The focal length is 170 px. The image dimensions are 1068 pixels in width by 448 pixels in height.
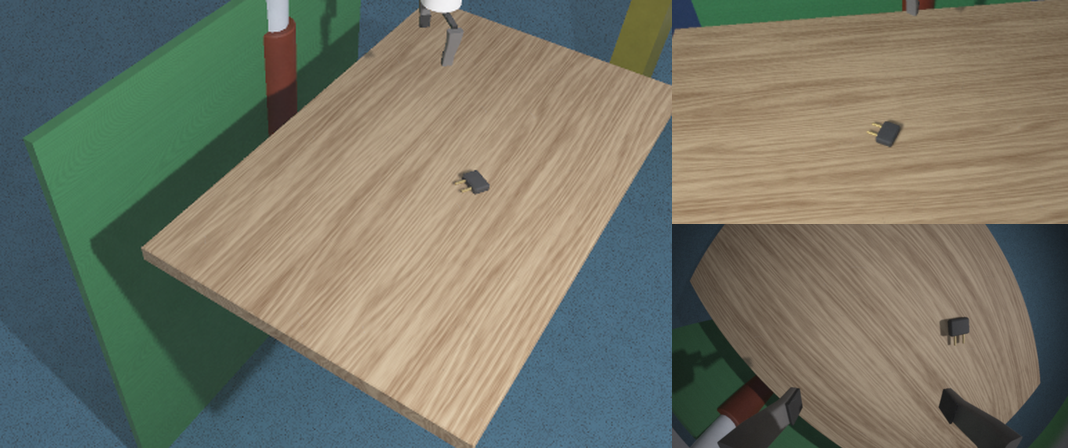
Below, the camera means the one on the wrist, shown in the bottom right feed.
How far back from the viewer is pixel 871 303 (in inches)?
10.06

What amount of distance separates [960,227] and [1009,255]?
64.95 inches

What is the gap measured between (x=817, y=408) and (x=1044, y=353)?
2.805 m

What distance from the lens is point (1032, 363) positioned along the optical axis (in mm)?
317

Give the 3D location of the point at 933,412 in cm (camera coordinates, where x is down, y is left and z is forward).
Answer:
(15.6, -13.4, 31.1)

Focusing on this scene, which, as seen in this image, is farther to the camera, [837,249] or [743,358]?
[743,358]

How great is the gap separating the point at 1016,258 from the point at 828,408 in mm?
2072

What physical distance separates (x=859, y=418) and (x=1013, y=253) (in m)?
1.997

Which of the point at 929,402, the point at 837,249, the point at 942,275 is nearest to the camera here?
the point at 837,249

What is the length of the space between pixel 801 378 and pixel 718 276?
261 millimetres

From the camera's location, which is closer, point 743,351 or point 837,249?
point 837,249

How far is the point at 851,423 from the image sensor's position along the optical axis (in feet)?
0.990

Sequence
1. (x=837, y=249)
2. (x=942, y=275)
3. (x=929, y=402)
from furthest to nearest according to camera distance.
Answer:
(x=929, y=402) > (x=942, y=275) > (x=837, y=249)

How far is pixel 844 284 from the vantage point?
0.246m

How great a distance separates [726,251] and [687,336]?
0.304 m

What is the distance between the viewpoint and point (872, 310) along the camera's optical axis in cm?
25.8

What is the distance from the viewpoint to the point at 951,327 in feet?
0.856

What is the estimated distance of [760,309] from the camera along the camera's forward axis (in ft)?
0.794

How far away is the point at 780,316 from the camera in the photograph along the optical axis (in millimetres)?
248

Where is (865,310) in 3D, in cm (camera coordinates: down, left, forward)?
(-3.9, 0.6, 25.7)

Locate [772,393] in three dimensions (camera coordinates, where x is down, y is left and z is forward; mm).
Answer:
(189, 318, 468)

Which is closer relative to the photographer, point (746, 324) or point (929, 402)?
point (746, 324)

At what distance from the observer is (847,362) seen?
27.3 cm
